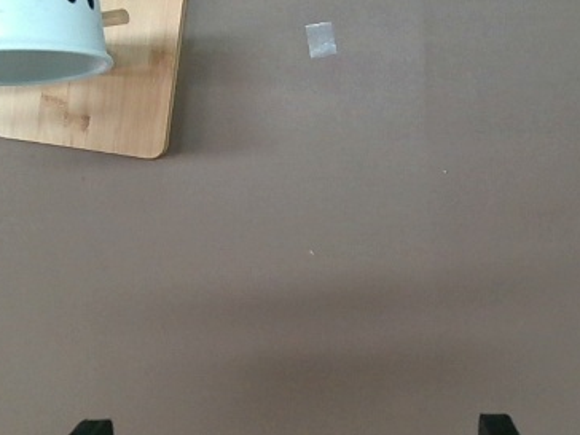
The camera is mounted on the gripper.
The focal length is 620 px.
Which side of the cup is its near side to the gripper, left or right, as the camera sees it?
right

After the wrist spins the camera 180 degrees about its viewing axis, where does the cup appear, right or left?
right

